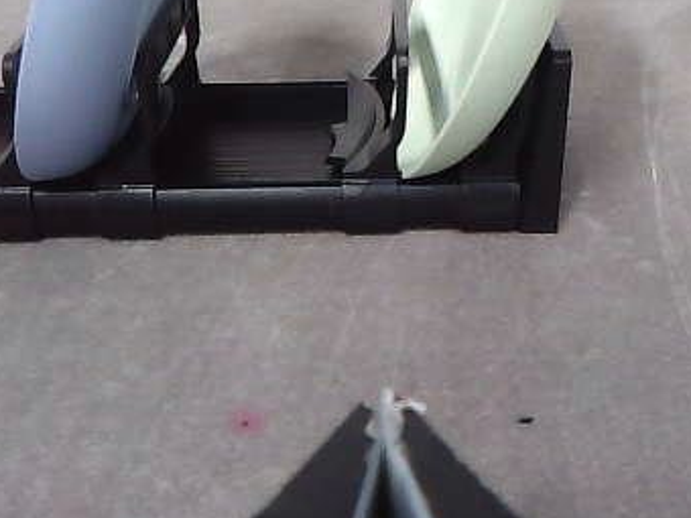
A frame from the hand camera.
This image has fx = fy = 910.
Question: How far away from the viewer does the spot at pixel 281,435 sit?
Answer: 29.1 cm

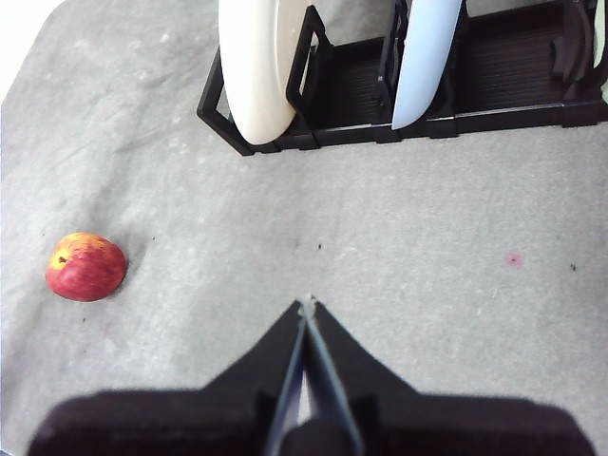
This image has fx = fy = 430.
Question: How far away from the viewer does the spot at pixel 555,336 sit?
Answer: 28.4 cm

